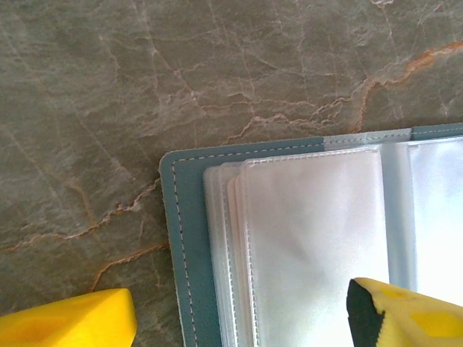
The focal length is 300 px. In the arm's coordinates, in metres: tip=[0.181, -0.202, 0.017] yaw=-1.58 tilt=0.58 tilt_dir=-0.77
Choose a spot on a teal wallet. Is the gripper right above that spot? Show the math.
Teal wallet: pixel (191, 252)
Where the gripper would land: (241, 294)
Offset right in the image ≈ -0.014 m
Offset up in the image ≈ 0.014 m
Image right, in the arm's axes = (cos(yaw), sin(yaw)) = (cos(-1.58), sin(-1.58)) = (-0.009, -1.000)
Image up, in the arm's axes = (-sin(yaw), cos(yaw)) = (1.000, -0.009)
Move = offset right * image right + offset up * image up = -0.014 * (-0.009, -1.000) + 0.014 * (1.000, -0.009) = (0.014, 0.014) m
Target = tip + move = (0.181, -0.202) + (0.014, 0.014) = (0.195, -0.188) m
Distance to move = sqrt(0.014^2 + 0.014^2) = 0.01980 m
Lined up (within 0.02 m)? 0.01980 < 0.02, so yes
